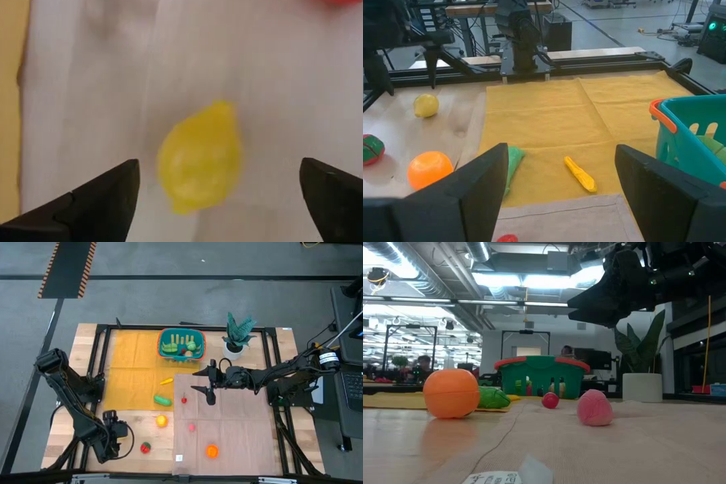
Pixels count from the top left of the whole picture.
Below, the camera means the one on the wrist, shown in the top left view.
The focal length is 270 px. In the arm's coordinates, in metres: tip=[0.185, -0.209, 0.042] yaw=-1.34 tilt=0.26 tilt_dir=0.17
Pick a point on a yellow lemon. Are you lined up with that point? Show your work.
Yellow lemon: at (199, 156)
Going straight down, the gripper lands at: (208, 159)
Gap right in the image ~ -0.005 m
Gap up in the image ~ 0.001 m
Image right, in the arm's axes = (cos(yaw), sin(yaw)) = (cos(-1.34), sin(-1.34)) = (0.229, -0.973)
Image up, in the arm's axes = (-sin(yaw), cos(yaw)) = (0.973, 0.229)
Move = gap right * image right + gap up * image up = -0.005 * (0.229, -0.973) + 0.001 * (0.973, 0.229) = (0.000, 0.005) m
Target = tip + move = (0.185, -0.209) + (0.000, 0.005) = (0.185, -0.204) m
Length of the move = sqrt(0.000**2 + 0.005**2) = 0.005 m
Lined up (within 0.02 m)? 0.005 < 0.02, so yes
